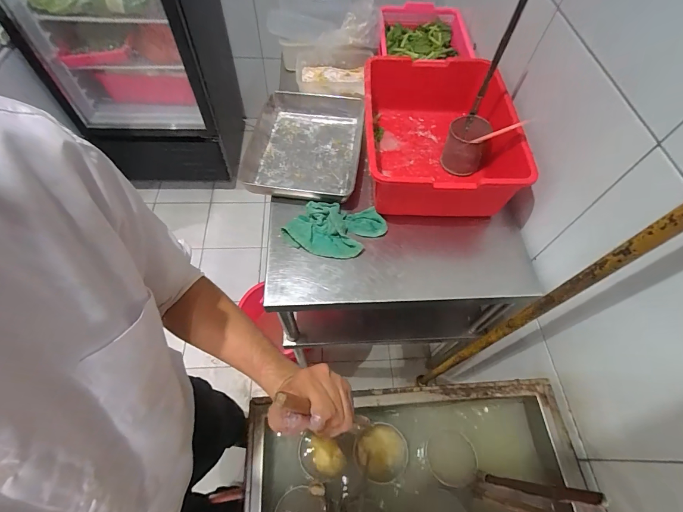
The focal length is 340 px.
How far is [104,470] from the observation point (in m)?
0.305

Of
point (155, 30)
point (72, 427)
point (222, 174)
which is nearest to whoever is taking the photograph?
point (72, 427)

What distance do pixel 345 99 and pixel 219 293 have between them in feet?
2.307

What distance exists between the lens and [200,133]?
152.5 centimetres

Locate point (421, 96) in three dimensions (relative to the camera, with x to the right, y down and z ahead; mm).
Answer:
(225, -448, 944)

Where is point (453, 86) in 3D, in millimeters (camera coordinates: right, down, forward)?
(301, -455, 902)

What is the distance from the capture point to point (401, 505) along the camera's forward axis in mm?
612

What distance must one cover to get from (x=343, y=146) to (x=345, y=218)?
0.247m

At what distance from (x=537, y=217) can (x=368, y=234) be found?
39.4 centimetres

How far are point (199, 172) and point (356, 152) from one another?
107.0 centimetres

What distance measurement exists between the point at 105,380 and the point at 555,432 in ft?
2.492

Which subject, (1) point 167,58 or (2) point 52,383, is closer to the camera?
(2) point 52,383

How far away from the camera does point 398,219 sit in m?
0.822

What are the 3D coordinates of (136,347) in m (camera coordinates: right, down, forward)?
(-0.197, 0.088, 0.323)

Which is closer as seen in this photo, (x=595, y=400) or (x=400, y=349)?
(x=595, y=400)

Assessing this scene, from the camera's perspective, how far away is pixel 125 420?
32.8 centimetres

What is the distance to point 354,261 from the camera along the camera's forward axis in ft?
2.458

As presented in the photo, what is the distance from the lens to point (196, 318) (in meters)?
0.449

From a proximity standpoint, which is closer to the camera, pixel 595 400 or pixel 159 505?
pixel 159 505

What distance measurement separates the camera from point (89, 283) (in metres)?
0.264

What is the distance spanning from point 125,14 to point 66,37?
25.5 centimetres

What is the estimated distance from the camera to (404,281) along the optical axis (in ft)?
2.406

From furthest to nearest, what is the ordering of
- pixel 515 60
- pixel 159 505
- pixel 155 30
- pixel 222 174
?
pixel 222 174 > pixel 155 30 > pixel 515 60 > pixel 159 505
